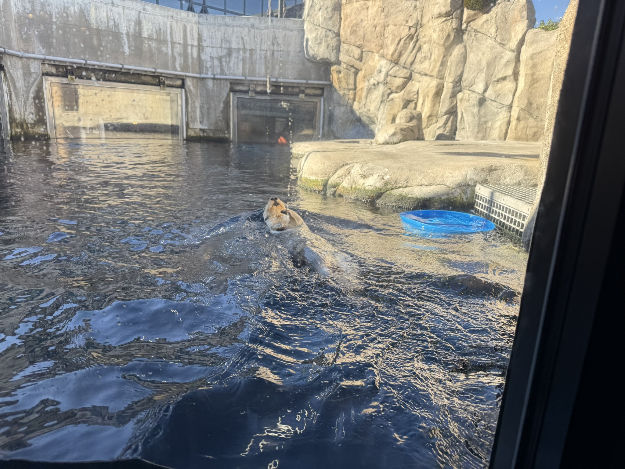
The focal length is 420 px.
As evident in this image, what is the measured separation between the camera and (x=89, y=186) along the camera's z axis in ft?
18.9

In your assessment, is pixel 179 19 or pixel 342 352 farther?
pixel 179 19

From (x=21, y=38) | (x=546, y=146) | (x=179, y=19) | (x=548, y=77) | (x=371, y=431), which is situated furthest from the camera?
(x=179, y=19)

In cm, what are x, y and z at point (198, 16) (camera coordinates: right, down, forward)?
(-407, -778, 1506)

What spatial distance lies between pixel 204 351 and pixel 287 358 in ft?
1.20

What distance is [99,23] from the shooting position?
13.6 metres

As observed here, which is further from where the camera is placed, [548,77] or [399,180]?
[548,77]

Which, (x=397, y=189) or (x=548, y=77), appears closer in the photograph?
(x=397, y=189)

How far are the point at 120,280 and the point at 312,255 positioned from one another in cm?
124

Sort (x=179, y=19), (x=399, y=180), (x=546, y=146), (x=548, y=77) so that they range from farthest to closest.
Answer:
(x=179, y=19)
(x=548, y=77)
(x=399, y=180)
(x=546, y=146)

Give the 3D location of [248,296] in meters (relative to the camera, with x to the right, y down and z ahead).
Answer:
(-0.37, 0.36, 2.45)

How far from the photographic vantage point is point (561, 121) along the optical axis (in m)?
0.61

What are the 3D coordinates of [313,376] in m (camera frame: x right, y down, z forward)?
(0.00, 0.56, 1.68)

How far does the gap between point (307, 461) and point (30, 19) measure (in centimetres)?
1555

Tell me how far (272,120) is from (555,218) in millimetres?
17193

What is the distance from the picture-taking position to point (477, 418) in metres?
1.43

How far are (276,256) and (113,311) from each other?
49.8 inches

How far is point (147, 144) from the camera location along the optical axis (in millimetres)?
13633

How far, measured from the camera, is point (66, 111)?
46.3 ft

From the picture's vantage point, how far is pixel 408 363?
5.83 ft

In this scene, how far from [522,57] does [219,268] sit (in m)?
9.89

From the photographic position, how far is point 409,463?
125 centimetres

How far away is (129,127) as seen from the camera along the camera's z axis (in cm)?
1602
